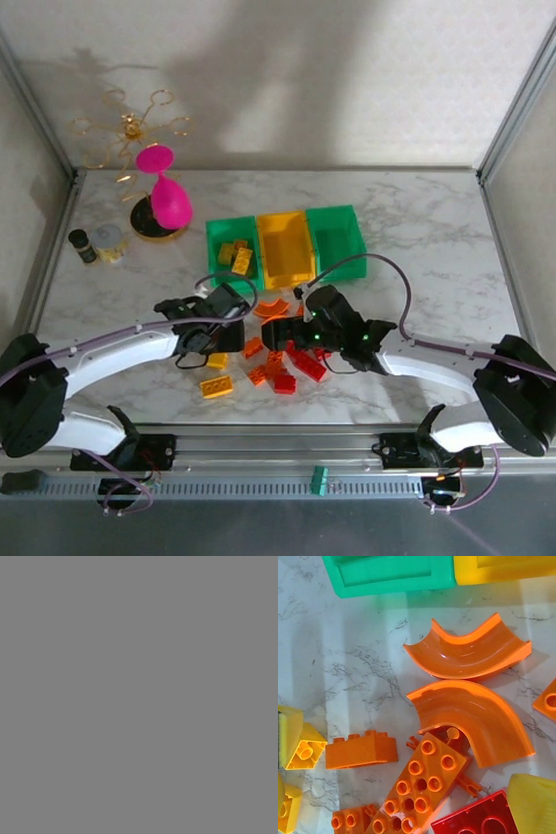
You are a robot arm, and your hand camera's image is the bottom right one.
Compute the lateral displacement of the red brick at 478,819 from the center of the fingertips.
5 centimeters to the right, approximately.
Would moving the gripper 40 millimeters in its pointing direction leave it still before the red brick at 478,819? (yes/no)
No
